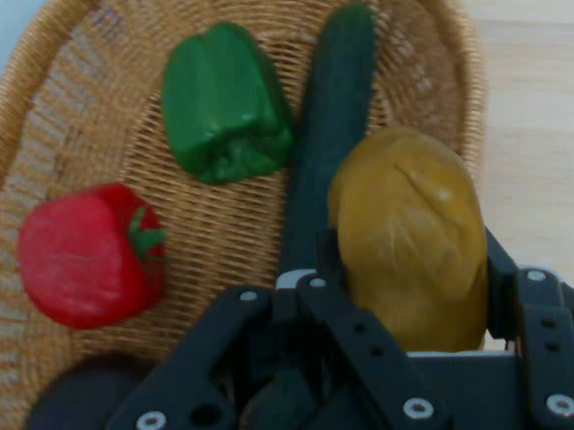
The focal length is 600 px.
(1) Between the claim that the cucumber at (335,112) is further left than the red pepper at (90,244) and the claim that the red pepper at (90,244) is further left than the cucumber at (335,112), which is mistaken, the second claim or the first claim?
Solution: the first claim
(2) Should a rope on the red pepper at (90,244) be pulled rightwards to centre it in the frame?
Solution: yes
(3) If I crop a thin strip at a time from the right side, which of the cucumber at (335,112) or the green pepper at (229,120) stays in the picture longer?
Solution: the green pepper
